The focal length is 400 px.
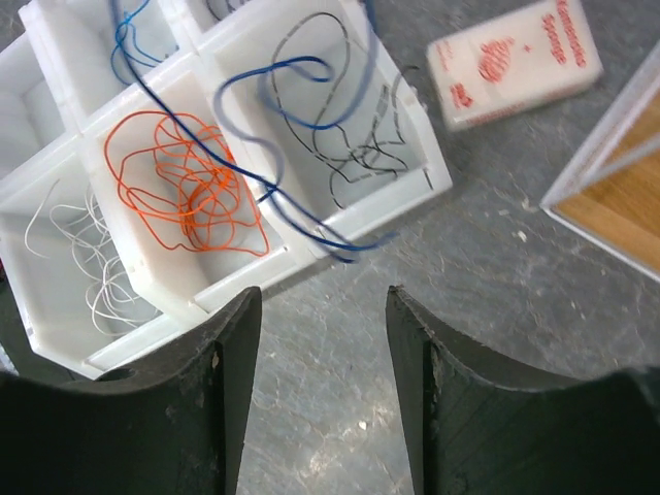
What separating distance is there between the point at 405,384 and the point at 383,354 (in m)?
0.235

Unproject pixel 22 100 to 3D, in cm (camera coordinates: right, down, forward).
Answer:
(-34.4, -16.6, 44.8)

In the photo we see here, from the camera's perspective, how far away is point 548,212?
30.7 centimetres

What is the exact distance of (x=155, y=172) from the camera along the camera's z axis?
1.235ft

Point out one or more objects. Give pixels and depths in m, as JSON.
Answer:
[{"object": "white sponge packet", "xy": [516, 62], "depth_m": 0.298}]

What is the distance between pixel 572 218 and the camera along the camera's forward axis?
0.297m

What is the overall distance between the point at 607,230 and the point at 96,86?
0.448 m

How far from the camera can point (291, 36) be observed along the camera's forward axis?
0.323 meters

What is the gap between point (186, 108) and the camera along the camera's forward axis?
34.0cm

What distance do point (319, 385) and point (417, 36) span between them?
0.314m

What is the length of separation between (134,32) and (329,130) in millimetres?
243

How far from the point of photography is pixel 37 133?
0.444m

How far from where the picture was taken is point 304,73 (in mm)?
364

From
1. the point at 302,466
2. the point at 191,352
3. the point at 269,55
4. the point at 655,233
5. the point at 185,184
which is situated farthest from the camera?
the point at 185,184

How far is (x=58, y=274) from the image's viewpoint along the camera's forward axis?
37.4 cm

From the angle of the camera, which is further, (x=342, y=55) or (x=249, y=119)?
(x=342, y=55)

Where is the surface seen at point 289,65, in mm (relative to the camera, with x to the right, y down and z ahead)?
(-34, -161, 353)

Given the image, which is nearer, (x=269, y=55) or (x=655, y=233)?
(x=655, y=233)
